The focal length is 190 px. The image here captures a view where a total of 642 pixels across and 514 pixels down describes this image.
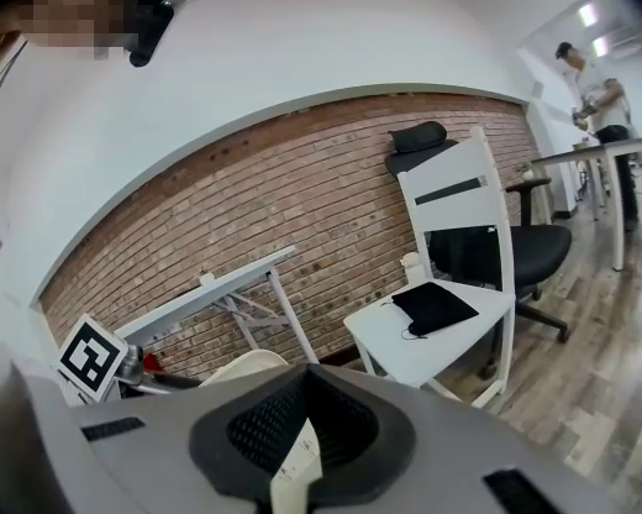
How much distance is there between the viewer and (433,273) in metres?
1.060

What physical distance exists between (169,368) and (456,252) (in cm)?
163.0

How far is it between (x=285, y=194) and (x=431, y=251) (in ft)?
2.469

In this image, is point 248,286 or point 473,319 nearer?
point 473,319

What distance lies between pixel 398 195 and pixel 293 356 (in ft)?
3.545

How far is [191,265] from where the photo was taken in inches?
33.83

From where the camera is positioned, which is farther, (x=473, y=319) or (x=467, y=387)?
(x=467, y=387)

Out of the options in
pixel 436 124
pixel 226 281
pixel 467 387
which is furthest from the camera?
pixel 436 124

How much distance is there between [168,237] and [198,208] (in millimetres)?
235

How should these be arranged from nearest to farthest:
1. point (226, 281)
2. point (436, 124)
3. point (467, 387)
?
point (226, 281) < point (467, 387) < point (436, 124)

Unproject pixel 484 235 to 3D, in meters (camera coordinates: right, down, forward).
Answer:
(0.628, -0.097, 0.593)

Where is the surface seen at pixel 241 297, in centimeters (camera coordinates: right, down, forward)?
(-26.4, 13.0, 57.6)

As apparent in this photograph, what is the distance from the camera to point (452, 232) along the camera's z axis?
611 mm

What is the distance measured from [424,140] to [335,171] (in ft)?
1.678

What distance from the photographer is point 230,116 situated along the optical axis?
0.730 m

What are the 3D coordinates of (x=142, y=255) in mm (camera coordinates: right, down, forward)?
(-1008, -36, 810)

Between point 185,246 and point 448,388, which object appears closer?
point 448,388

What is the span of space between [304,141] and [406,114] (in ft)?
2.281

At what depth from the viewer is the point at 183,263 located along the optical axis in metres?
0.851

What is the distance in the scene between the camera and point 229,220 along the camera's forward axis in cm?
88.2

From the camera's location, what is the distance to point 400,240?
1.014 metres

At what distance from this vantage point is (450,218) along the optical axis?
51.5cm

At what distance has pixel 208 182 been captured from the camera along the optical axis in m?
0.857
